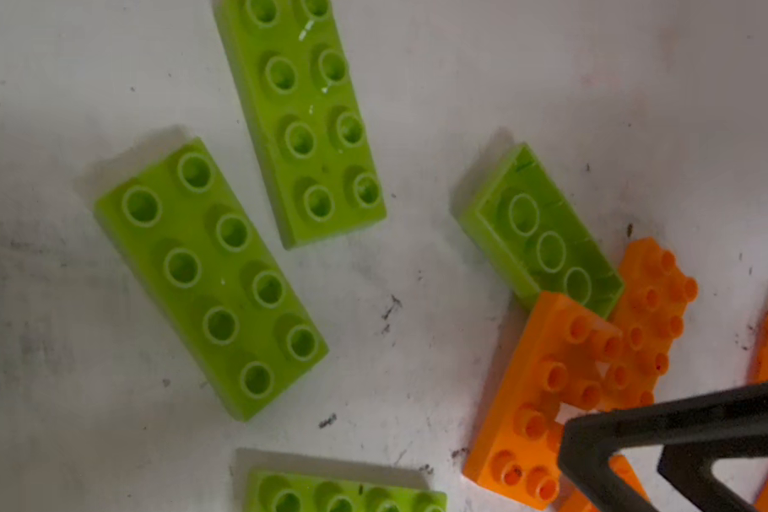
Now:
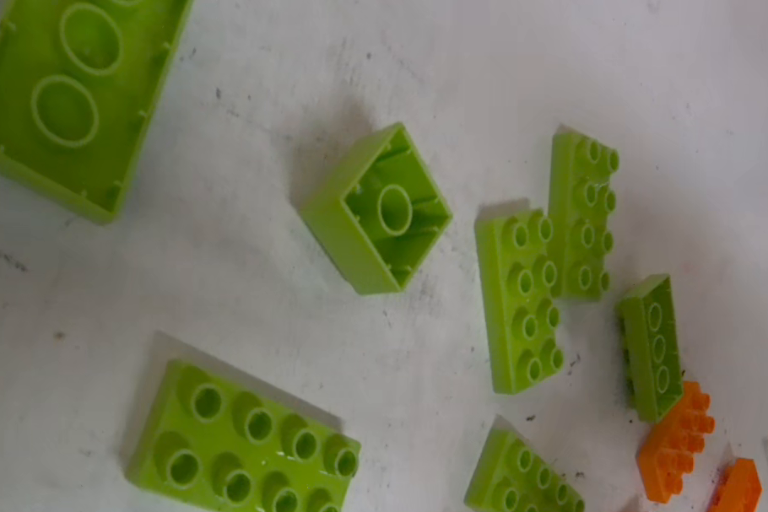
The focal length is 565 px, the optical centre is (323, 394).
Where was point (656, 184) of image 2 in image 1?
out of view
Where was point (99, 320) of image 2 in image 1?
out of view
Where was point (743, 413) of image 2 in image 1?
out of view
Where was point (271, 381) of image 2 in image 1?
out of view
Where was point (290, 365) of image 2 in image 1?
out of view
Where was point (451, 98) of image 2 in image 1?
out of view
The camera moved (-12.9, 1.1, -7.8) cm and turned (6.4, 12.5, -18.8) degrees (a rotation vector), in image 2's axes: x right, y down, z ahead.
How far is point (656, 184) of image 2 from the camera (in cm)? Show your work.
Match in image 1: out of view, so can't triangulate
Depth ~ 29.3 cm
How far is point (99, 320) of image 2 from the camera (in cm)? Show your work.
Match in image 1: out of view, so can't triangulate
Depth ~ 13.5 cm
